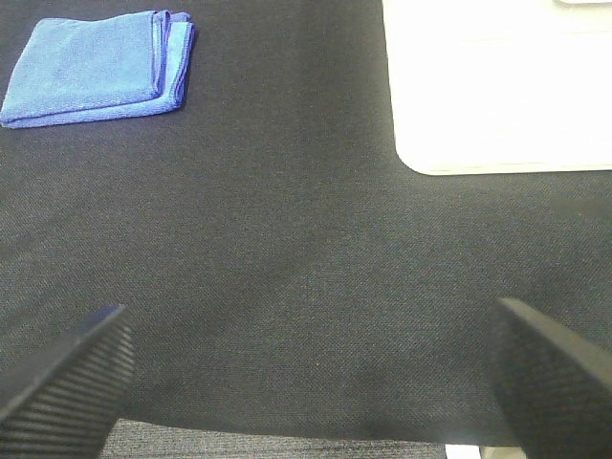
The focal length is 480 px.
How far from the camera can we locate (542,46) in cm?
46.5

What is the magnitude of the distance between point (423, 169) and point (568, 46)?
0.203 m

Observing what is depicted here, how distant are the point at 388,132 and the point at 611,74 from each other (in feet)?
0.682

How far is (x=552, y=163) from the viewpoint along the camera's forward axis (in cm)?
39.4

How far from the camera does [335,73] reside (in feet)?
1.598

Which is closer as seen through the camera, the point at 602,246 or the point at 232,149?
the point at 602,246

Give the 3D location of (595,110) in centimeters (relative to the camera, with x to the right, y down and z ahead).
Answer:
(24.9, -8.8, 41.6)

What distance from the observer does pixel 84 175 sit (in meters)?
0.437

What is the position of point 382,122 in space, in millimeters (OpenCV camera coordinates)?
(71, -84, 443)

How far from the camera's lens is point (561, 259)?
1.158ft

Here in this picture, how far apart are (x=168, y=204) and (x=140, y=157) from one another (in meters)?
0.066

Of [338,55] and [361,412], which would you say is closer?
[361,412]

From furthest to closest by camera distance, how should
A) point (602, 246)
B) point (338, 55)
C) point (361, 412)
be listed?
point (338, 55) > point (602, 246) > point (361, 412)

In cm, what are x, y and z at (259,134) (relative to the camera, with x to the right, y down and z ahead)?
(-4.4, -7.4, 44.8)

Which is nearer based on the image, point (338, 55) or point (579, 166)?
point (579, 166)

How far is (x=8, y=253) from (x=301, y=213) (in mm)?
242

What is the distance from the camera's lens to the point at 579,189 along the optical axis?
1.260 feet

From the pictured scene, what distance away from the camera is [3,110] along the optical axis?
477 millimetres

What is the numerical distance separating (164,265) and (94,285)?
55 mm

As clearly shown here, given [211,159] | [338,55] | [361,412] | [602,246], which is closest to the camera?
[361,412]

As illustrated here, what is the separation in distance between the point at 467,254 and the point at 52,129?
40.3 cm

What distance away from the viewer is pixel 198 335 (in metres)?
0.343

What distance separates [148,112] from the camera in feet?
1.555
